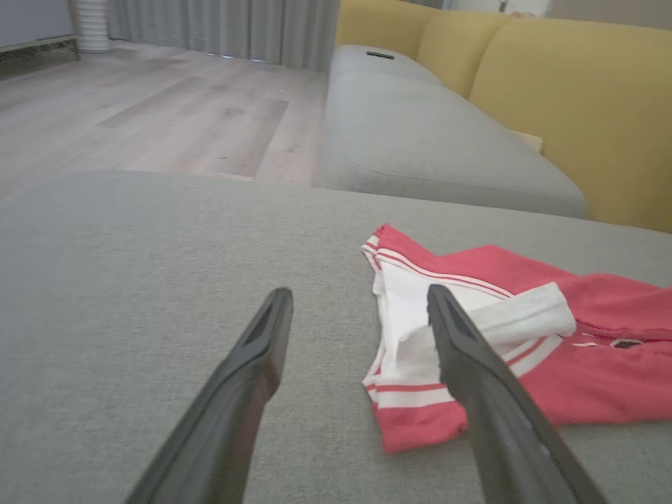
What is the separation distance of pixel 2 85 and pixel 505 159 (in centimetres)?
243.1

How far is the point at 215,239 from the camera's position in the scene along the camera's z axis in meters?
0.323

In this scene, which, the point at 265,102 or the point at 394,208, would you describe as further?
the point at 265,102

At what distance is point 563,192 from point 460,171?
235 millimetres

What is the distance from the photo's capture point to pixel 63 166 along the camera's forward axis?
3.850ft

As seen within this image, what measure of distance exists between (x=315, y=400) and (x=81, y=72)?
9.211ft

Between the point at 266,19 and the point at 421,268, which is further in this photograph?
the point at 266,19

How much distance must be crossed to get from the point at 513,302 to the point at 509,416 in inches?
7.33

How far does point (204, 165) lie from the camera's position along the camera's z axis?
4.403 ft

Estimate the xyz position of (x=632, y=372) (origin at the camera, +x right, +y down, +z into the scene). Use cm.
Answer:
(22.0, 9.0, 23.0)

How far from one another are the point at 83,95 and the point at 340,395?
226.9cm

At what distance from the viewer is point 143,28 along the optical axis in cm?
330.7

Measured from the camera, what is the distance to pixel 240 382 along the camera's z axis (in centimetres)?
7.2

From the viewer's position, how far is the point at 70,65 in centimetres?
230.9

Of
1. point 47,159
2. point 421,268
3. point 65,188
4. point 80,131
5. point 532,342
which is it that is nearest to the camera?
point 532,342

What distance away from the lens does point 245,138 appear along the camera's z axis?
64.27 inches

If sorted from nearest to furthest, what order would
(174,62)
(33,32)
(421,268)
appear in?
1. (421,268)
2. (33,32)
3. (174,62)

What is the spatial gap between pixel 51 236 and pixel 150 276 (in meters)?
0.118

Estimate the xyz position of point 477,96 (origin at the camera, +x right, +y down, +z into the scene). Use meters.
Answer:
(0.612, -0.675, 1.464)

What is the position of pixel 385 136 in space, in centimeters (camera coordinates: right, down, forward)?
(10.7, -24.9, 74.3)

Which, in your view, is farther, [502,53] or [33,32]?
[33,32]

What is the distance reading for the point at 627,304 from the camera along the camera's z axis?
0.938ft

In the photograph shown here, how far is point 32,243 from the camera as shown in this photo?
0.302m
